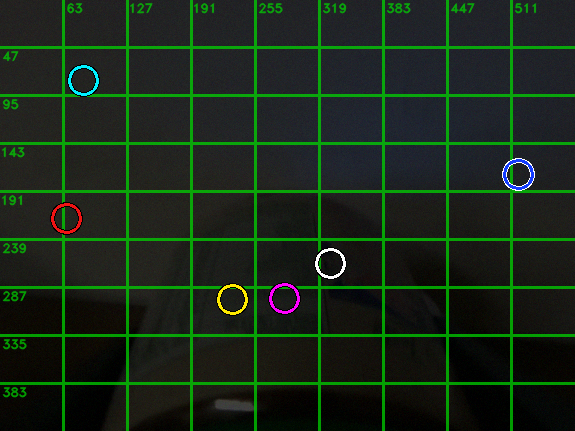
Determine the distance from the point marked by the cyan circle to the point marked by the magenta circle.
18.1cm
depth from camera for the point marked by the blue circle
17.4cm
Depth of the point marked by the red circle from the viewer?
28.2cm
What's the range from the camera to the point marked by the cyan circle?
19.3cm
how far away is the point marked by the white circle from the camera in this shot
7.7cm
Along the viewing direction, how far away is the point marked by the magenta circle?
6.9cm
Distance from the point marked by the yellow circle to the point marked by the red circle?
26.2cm
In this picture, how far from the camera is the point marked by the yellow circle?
7.0cm
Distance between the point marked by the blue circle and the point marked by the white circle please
13.8cm
